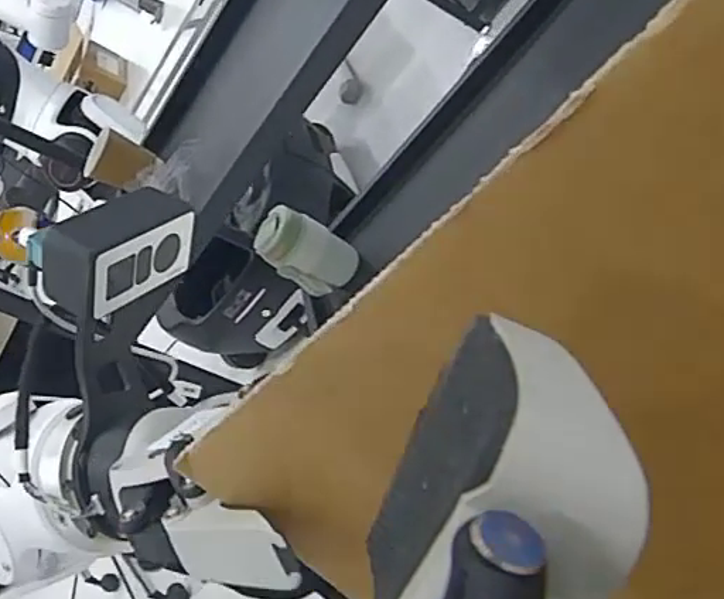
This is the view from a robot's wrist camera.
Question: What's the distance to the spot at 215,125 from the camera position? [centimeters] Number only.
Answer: 68.2

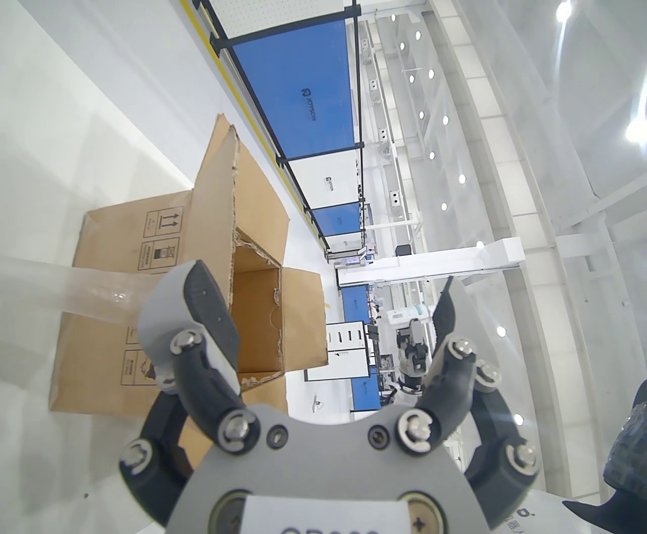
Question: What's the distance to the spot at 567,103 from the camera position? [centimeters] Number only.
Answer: 330.3

